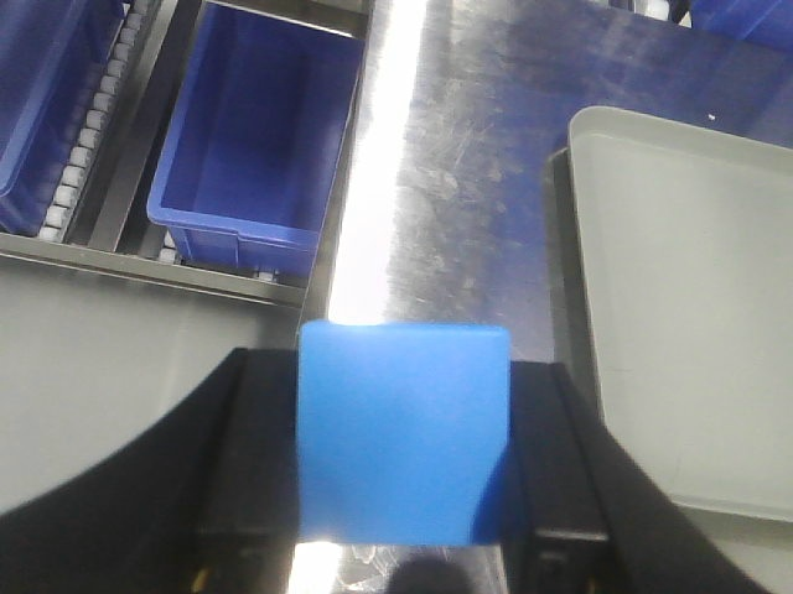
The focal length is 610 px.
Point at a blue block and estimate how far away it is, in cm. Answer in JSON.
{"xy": [404, 433], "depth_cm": 9.7}
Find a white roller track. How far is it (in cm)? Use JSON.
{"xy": [86, 150], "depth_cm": 95.6}
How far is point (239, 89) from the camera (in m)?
1.057
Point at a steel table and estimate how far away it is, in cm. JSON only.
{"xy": [460, 136], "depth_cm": 37.8}
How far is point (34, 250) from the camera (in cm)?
89.3
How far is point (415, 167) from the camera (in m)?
0.358
